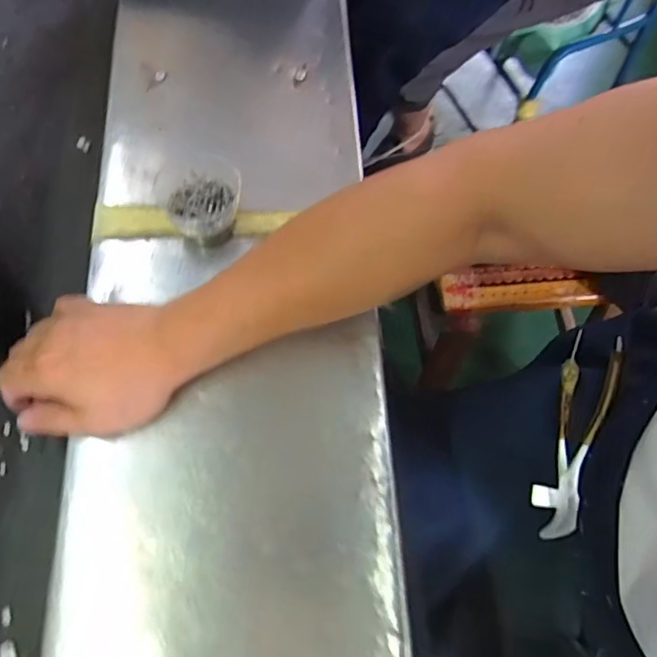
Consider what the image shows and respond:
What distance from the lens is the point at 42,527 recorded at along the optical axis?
1.331 ft

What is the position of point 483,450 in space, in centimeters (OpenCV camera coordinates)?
(15.5, 12.1, 56.0)

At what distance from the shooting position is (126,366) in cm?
36.7

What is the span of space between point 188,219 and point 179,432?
0.160m

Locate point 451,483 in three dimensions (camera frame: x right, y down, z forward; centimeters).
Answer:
(12.2, 15.4, 56.0)

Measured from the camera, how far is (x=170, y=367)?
1.224 ft

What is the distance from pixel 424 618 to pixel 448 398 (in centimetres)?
22.6

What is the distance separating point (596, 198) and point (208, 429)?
11.11 inches

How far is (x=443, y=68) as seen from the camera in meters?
0.942

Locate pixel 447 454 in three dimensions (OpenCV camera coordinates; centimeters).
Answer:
(12.0, 12.7, 56.7)

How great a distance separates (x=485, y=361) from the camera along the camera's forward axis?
3.933 feet

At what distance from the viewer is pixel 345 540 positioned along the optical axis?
374 millimetres

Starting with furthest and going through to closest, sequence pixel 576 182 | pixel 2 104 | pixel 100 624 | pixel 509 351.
pixel 509 351
pixel 2 104
pixel 100 624
pixel 576 182

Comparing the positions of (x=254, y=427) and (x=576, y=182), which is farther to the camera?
(x=254, y=427)

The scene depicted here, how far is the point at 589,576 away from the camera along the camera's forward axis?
1.678 ft

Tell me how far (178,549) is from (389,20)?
0.830 metres

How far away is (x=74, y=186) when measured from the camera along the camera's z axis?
518mm

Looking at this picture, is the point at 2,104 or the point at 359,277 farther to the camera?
the point at 2,104

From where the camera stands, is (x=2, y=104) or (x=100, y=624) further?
(x=2, y=104)

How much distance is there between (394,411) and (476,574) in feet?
0.593

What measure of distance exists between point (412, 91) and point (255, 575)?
33.11 inches

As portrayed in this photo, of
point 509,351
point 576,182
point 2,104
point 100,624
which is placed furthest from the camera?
point 509,351

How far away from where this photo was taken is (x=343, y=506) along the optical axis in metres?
0.383
